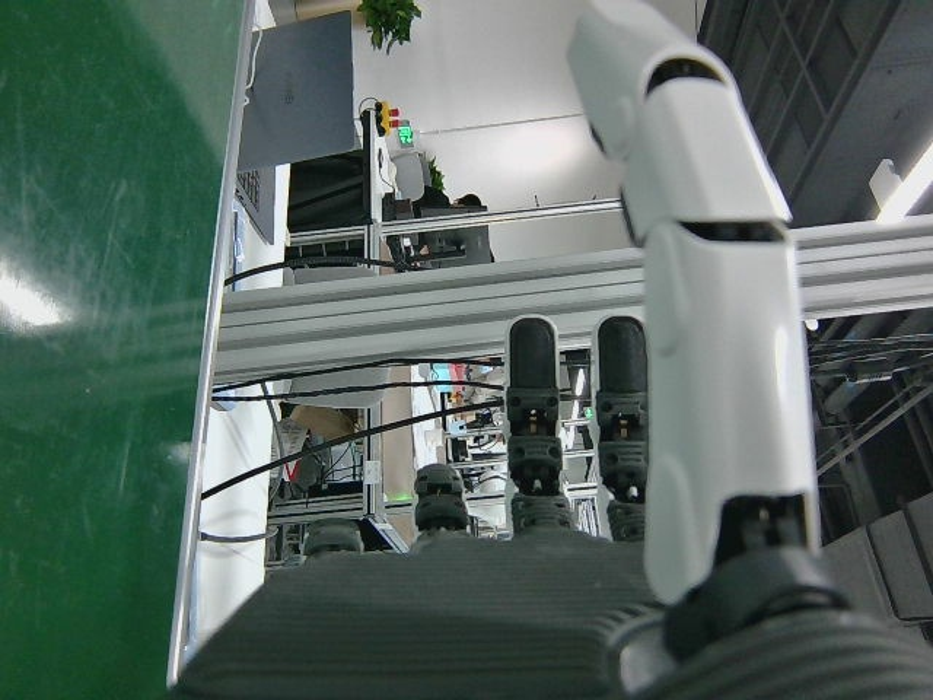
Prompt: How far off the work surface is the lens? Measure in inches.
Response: ~4 inches

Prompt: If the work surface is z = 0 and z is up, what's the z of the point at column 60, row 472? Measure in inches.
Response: ~0 inches

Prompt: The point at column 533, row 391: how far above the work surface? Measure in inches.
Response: ~5 inches

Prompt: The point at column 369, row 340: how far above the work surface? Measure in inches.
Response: ~2 inches

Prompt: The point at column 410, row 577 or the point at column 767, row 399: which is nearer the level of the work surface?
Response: the point at column 410, row 577

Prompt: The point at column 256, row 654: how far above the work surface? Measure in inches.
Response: ~3 inches

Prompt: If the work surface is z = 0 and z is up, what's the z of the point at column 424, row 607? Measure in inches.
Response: ~4 inches

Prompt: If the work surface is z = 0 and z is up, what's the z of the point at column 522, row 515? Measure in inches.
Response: ~5 inches

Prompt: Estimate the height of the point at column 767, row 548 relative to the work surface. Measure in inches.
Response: ~6 inches

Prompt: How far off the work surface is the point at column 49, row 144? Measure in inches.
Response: ~0 inches

